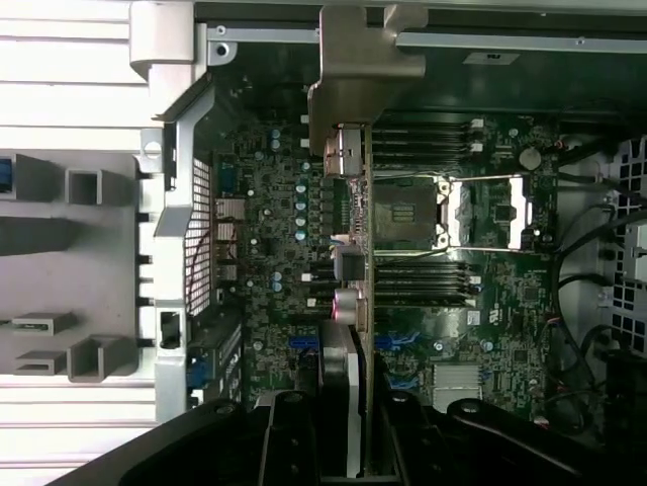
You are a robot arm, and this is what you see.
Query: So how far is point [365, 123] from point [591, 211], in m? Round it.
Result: 0.35 m
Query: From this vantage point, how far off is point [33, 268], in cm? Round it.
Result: 36 cm
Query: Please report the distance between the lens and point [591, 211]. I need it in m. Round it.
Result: 0.37 m
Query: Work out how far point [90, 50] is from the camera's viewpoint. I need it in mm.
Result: 361 mm
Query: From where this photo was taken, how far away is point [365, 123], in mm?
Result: 124 mm
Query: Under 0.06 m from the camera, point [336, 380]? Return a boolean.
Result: false
